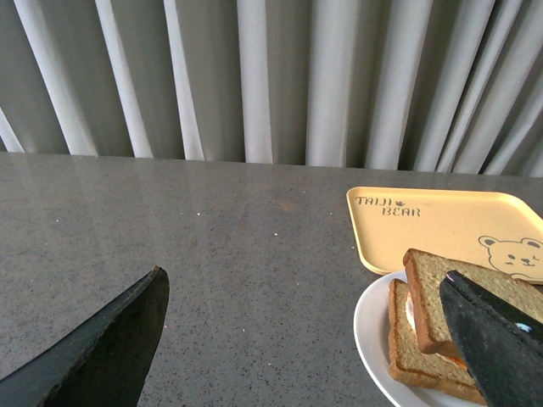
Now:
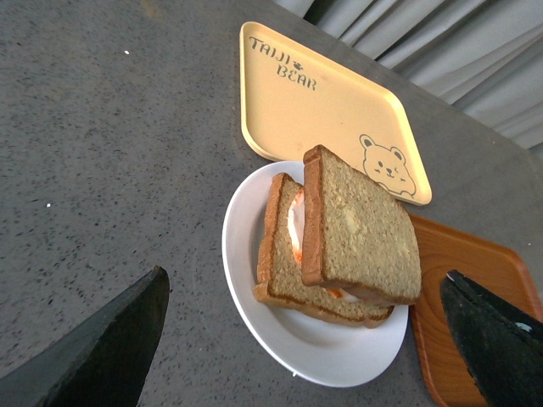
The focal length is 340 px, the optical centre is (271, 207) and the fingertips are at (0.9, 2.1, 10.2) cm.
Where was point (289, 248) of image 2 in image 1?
[412, 333]
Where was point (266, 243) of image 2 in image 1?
[391, 332]
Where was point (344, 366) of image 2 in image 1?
out of view
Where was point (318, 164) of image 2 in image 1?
[411, 261]
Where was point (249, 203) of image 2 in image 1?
[372, 306]
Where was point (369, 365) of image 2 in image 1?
out of view
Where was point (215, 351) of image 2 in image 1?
out of view
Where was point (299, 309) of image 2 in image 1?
[438, 387]
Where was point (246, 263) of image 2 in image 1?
[379, 351]
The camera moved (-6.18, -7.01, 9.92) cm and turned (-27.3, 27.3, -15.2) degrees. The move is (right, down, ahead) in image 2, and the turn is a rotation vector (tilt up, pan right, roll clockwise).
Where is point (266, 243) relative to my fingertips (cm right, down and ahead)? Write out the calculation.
Same point in image 1: (391, 332)
Lens distortion: small
Corrected for the turn = (391, 332) rotated by (27.3, -27.3, 15.2) degrees = (208, 166)
Disparity in y = 166 - 243 = -77 px
Pixels from centre = 166 - 207 = -41 px
Depth = (focal length * move down - pixels from centre * move ahead) / disparity = (340 * (-7.01) - (-41) * 9.92) / (-77) = (-2383.4 - (-406.72)) / (-77) = -1976.68 / (-77) = 25.7 cm
Right of the camera = (x - centre x) * depth / focal length = (266 - 271) * 25.7 / 340 = -0.4 cm
Down from the camera = (y - centre y) * depth / focal length = (243 - 207) * 25.7 / 340 = 2.7 cm
From the fingertips = (right, down, depth) - fingertips = (-0.4, 2.7, 25.7) - (0.9, 2.1, 10.2) = (-1.3, 0.6, 15.5) cm
Would closing now pinch that exact spot? no
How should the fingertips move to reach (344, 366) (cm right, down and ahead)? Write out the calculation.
Same point in image 1: out of view, so can't triangulate
Estimated depth ~ 25.6 cm
Right of the camera = (x - centre x) * depth / focal length = (344 - 271) * 25.6 / 340 = 5.5 cm
Down from the camera = (y - centre y) * depth / focal length = (366 - 207) * 25.6 / 340 = 12.0 cm
From the fingertips = (right, down, depth) - fingertips = (5.5, 12.0, 25.6) - (0.9, 2.1, 10.2) = (4.6, 9.9, 15.4) cm
Would closing now pinch that exact spot? no
